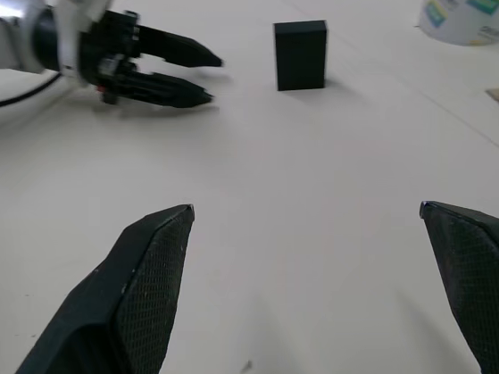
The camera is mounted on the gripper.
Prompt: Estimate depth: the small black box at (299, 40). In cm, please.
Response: 29.0 cm

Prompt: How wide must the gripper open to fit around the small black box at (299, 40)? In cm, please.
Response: 4.3 cm

